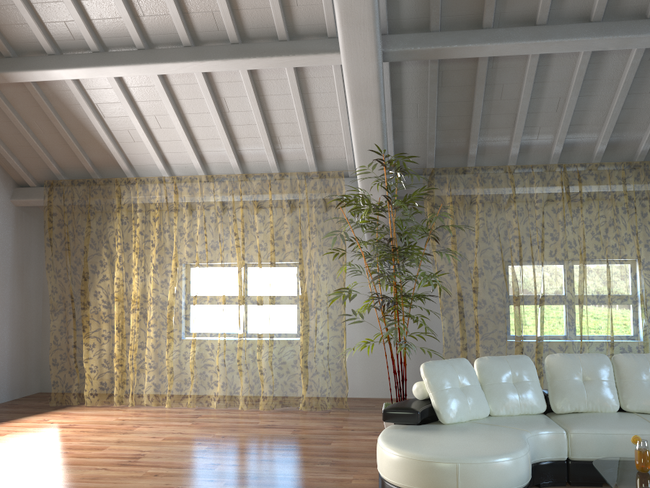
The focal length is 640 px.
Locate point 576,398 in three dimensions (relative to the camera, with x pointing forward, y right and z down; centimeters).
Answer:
(457, 179, 110)

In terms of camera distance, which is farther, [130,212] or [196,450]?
[130,212]

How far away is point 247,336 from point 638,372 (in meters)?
10.9

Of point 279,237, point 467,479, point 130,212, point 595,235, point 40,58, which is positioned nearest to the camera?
point 467,479

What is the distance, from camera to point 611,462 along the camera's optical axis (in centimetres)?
362

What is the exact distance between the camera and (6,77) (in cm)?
578

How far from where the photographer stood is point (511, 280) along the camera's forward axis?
12338 millimetres

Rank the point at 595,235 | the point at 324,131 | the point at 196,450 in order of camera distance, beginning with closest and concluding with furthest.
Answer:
the point at 196,450 < the point at 324,131 < the point at 595,235

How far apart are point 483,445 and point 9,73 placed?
504 cm

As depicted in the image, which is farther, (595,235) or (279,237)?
(279,237)

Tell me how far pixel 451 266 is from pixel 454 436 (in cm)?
895

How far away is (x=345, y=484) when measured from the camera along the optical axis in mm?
4253

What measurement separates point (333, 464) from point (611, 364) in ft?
7.13

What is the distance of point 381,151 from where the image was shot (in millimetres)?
5354

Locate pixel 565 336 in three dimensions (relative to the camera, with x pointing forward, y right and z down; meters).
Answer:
(10.52, 3.95, 1.52)

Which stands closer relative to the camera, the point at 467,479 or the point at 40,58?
the point at 467,479

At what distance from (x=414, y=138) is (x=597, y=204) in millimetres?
6538

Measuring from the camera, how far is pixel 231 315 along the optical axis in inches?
594

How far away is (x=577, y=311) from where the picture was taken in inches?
460

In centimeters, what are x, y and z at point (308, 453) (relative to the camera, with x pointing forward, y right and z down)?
(504, -13, 165)

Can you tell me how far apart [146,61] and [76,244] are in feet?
39.7

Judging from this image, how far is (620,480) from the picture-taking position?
3283mm

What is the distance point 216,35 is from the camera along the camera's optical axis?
5.57m
